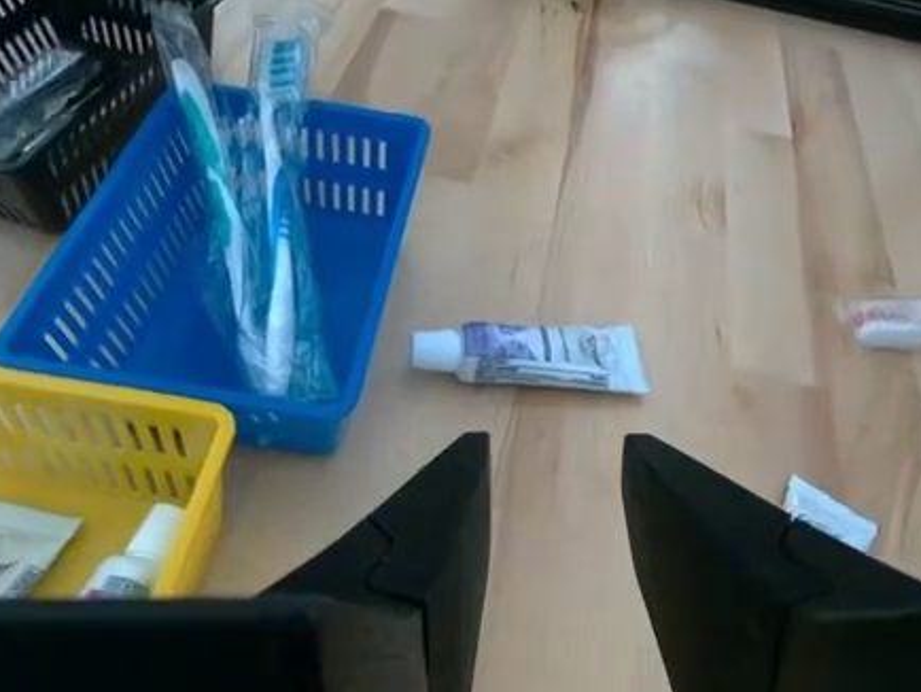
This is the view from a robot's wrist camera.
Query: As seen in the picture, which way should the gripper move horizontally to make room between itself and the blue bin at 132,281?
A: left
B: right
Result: B
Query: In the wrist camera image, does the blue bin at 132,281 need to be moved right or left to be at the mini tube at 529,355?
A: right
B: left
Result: A
